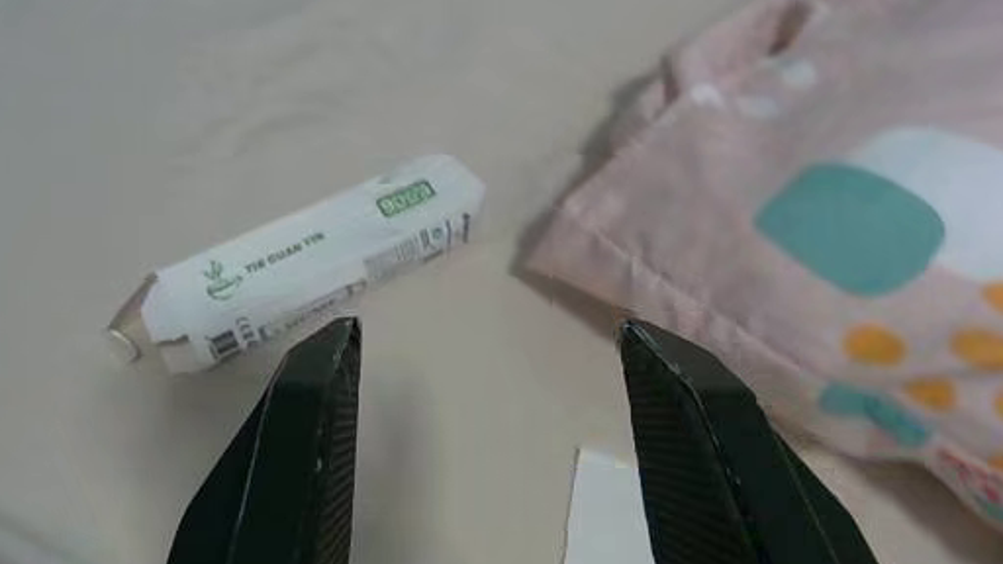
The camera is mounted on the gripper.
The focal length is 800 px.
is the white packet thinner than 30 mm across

no

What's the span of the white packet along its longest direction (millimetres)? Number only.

171

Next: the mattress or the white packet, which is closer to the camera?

white packet

